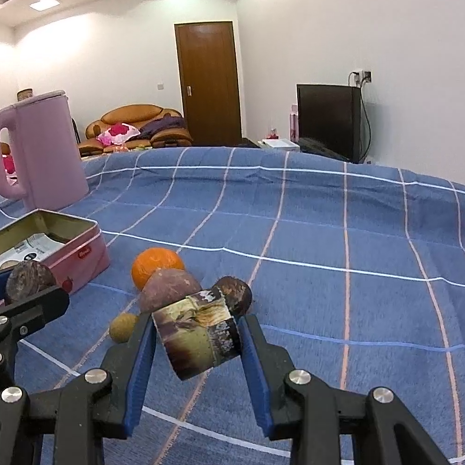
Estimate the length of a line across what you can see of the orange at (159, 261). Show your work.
Real span ≈ 4.4 cm
Endpoints: (131, 276), (176, 253)
Span in the image = sqrt((176 - 131)^2 + (276 - 253)^2) = 51 px
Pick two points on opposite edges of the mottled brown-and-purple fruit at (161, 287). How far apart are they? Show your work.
Real span ≈ 3.9 cm
Endpoints: (140, 297), (191, 275)
Span in the image = sqrt((191 - 140)^2 + (297 - 275)^2) = 56 px
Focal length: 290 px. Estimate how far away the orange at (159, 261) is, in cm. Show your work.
Distance = focal length * real span / span in the image = 290 * 4.4 / 51 = 25.0 cm
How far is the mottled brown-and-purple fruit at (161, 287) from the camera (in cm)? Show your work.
Distance = focal length * real span / span in the image = 290 * 3.9 / 56 = 20.2 cm
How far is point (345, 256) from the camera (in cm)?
27.0
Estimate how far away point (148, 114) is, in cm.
366.2
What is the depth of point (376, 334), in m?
0.177
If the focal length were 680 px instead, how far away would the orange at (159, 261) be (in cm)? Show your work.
Distance = focal length * real span / span in the image = 680 * 4.4 / 51 = 58.7 cm
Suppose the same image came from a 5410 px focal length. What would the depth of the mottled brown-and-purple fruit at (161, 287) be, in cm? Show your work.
Distance = focal length * real span / span in the image = 5410 * 3.9 / 56 = 376.8 cm
